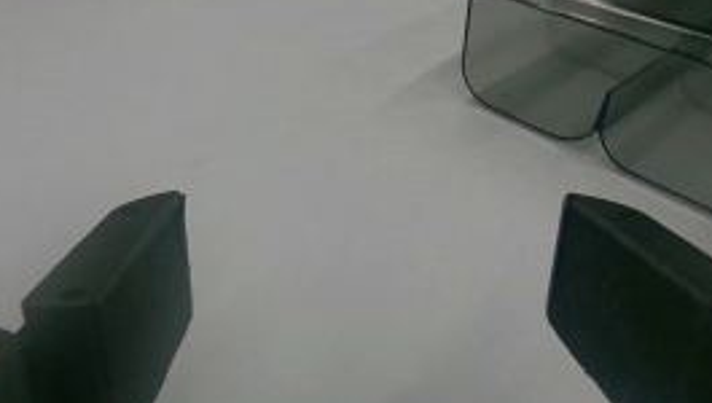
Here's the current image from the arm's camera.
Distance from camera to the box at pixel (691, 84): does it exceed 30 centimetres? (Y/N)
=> N
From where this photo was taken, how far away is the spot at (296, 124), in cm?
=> 22.7 centimetres
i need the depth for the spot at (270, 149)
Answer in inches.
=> 8.4 inches
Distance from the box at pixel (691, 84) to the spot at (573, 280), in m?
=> 0.105 metres
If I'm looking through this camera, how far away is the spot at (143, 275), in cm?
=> 8.2 centimetres
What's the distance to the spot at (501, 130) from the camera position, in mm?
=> 224 millimetres
